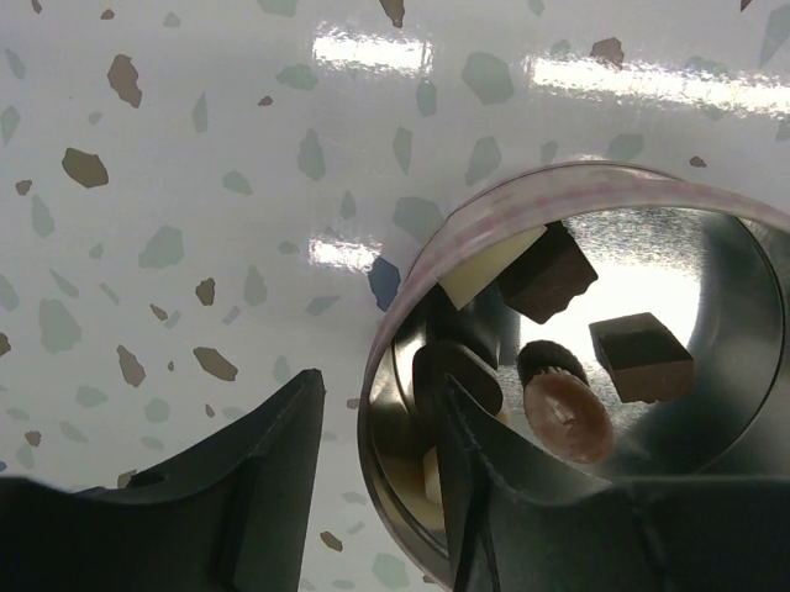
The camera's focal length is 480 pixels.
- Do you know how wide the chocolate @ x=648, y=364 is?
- 2.4 centimeters.
